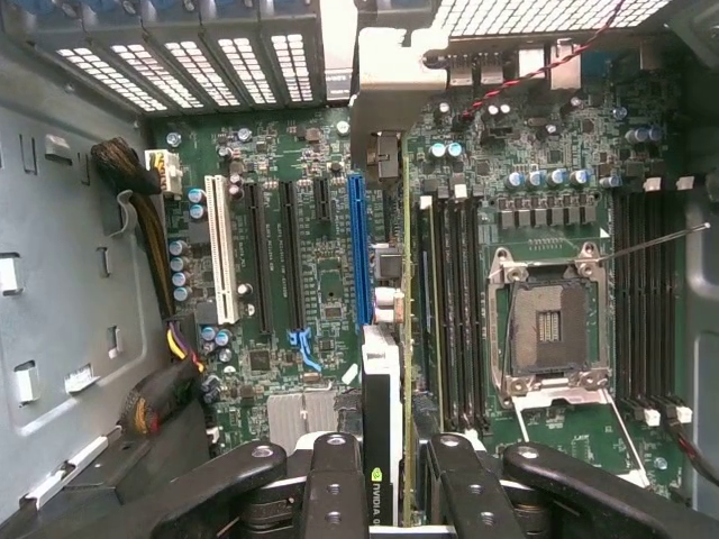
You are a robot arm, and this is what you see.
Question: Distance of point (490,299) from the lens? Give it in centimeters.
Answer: 27.5 cm

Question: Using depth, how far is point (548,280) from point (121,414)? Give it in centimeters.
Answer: 24.9 cm

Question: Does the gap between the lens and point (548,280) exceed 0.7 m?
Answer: no

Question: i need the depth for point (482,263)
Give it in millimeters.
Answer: 274 mm

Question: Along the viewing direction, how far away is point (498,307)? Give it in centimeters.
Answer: 27.6 cm

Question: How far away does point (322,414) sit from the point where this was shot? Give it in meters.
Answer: 0.274 m

